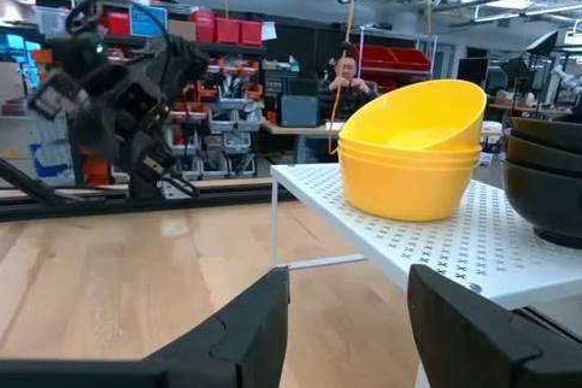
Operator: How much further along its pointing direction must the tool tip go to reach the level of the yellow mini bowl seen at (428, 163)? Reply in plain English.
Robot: Counting only the direction the gripper points, the yellow mini bowl seen at (428, 163) is ahead of the jaw tips by 178 mm.
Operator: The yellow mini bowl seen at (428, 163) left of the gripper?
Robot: no
